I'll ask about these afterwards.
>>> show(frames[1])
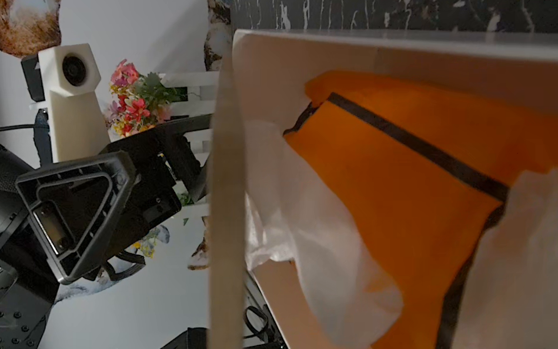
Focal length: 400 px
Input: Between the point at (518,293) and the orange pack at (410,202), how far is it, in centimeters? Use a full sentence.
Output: Measured in 3D, the distance from the orange pack at (410,202) to the point at (518,293) is 3.5 centimeters.
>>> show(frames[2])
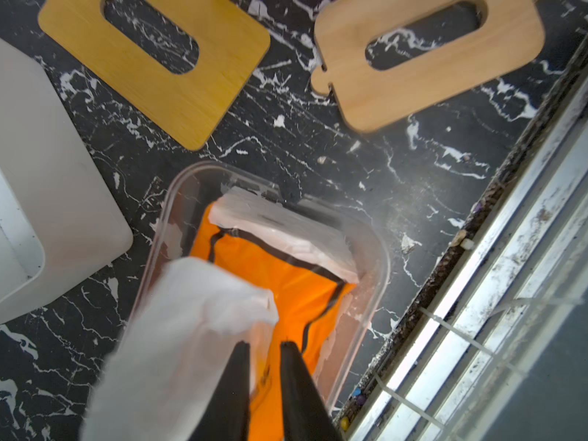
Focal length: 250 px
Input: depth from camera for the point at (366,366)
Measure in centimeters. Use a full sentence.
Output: The z-distance from the camera to the point at (366,366) is 23.5 centimeters.
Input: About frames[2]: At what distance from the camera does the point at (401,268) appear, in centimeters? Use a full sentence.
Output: From where the picture was taken, the point at (401,268) is about 23.2 centimeters away.
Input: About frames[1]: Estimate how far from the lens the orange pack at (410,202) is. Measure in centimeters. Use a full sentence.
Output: From the lens, the orange pack at (410,202) is about 12.9 centimeters away.
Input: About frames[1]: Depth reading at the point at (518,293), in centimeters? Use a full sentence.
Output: The estimated depth of the point at (518,293) from the camera is 11.0 centimeters.
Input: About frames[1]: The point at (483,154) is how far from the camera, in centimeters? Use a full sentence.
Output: The camera is separated from the point at (483,154) by 11.6 centimeters.
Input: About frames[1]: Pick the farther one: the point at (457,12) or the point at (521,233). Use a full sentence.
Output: Of the point at (457,12) and the point at (521,233), the camera is farther from the point at (457,12).
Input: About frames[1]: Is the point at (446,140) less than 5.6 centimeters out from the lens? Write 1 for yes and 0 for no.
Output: 0
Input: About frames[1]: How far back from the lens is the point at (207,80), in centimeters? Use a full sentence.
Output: The camera's distance to the point at (207,80) comes out to 56.5 centimeters.
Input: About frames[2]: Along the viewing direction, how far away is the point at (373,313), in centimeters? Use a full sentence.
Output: The camera sees the point at (373,313) at a depth of 23.3 centimeters.
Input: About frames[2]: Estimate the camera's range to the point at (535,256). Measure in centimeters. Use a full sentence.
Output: Seen from the camera, the point at (535,256) lies at a depth of 23.6 centimeters.
